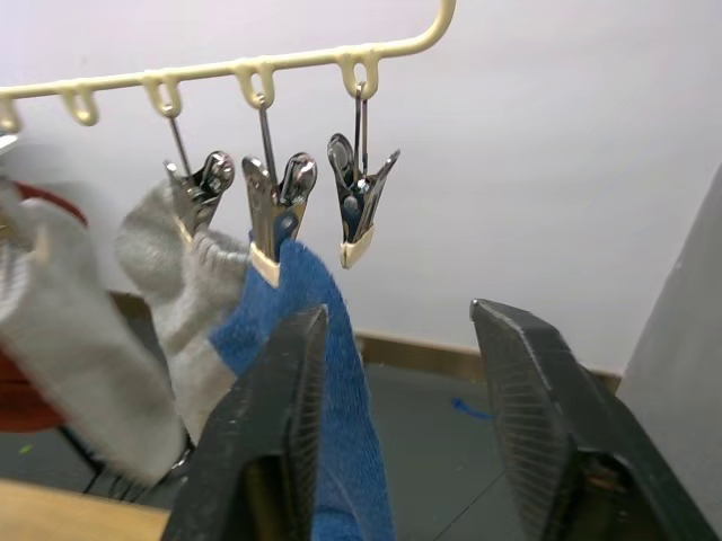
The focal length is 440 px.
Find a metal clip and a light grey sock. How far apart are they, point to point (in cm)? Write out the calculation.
Metal clip: at (276, 203), depth ≈ 19.6 cm
Light grey sock: at (188, 282), depth ≈ 25.1 cm
Difference in the image plane ≈ 7.1 cm
Depth difference = 25.1 - 19.6 = 5.5 cm
Straight-line distance = √(difference in the image plane² + depth difference²) = √(7.1² + 5.5²) = 9.0 cm
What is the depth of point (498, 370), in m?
0.089
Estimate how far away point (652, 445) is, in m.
0.062
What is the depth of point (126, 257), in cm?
25.2
